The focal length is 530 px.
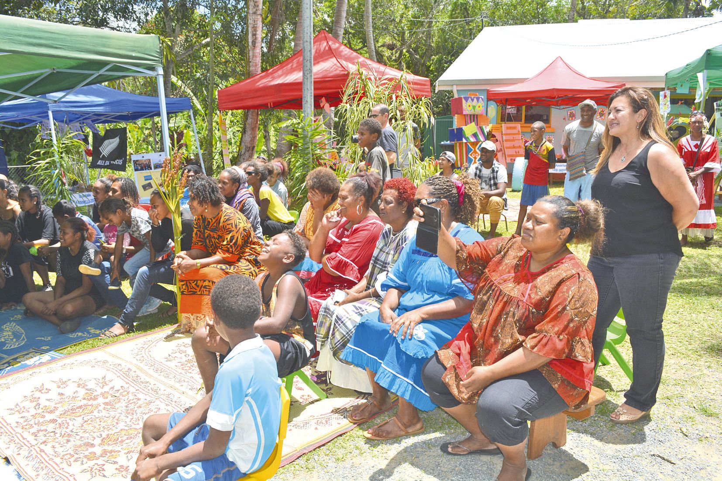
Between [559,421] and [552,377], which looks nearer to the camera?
[552,377]

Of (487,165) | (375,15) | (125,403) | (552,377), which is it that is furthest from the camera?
(375,15)

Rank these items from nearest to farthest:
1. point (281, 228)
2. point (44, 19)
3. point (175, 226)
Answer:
point (175, 226), point (281, 228), point (44, 19)

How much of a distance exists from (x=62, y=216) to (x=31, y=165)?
308 centimetres

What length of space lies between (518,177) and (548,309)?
11.6 metres

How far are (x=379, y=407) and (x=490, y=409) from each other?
1.18 m

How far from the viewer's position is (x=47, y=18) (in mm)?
17422

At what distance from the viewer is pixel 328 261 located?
3979mm

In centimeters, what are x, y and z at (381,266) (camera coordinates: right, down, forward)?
(14, 18, 371)

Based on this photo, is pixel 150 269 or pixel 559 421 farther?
pixel 150 269

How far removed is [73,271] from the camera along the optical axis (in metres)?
5.29

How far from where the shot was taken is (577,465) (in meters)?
2.79

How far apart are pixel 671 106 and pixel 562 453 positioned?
16921mm

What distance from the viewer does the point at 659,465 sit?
277 centimetres

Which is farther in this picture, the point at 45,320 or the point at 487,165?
the point at 487,165

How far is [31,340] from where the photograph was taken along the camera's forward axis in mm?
4836

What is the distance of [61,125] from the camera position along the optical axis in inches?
447

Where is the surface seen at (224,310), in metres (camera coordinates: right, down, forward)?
(-0.55, 0.28, 2.15)

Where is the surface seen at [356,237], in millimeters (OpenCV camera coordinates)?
(-31, -21, 3951)

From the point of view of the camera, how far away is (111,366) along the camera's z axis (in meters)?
4.23

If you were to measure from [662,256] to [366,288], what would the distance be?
6.06 ft

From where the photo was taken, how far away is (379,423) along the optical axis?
3.31 m

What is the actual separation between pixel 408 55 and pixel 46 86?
71.8 feet
